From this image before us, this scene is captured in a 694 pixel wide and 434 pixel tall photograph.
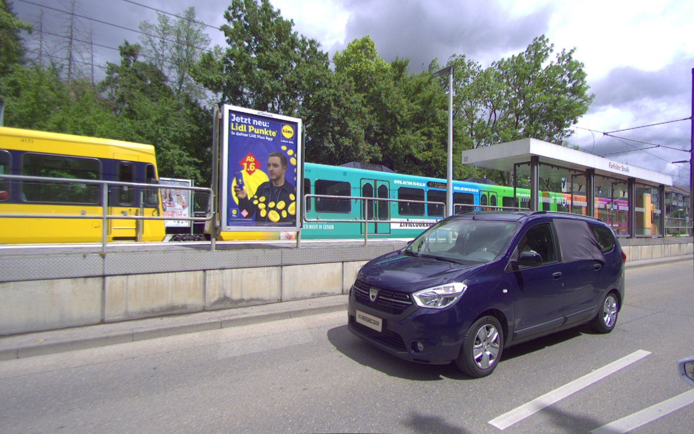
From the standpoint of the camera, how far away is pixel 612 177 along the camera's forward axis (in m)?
13.7

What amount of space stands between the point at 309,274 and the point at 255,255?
104 cm

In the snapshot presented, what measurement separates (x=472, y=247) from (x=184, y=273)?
4327 millimetres

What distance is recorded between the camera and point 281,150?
5988 millimetres

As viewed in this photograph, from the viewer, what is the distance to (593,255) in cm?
493

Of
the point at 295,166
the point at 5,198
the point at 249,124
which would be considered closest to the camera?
the point at 249,124

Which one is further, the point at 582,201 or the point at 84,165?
the point at 582,201

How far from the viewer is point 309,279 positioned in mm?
6153

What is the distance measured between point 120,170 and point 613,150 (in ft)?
84.7

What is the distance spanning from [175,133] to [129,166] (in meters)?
7.41

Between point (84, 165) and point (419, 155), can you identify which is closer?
point (84, 165)

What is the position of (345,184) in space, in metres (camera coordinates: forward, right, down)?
(15.90, -0.19, -1.52)

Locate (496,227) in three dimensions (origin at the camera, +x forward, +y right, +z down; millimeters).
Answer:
(4957, 2039, 109)

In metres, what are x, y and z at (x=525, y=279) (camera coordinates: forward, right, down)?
(3.99, 1.97, 0.64)

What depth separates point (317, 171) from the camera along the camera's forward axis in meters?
12.6

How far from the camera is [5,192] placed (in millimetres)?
8057

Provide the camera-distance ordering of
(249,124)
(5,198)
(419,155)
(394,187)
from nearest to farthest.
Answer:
(249,124), (5,198), (394,187), (419,155)

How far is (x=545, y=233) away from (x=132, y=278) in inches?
206

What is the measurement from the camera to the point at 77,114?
1513 cm

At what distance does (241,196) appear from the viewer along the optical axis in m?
5.60

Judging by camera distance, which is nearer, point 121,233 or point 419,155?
point 121,233

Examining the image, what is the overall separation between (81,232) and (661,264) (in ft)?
60.4

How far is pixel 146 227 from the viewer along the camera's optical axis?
379 inches
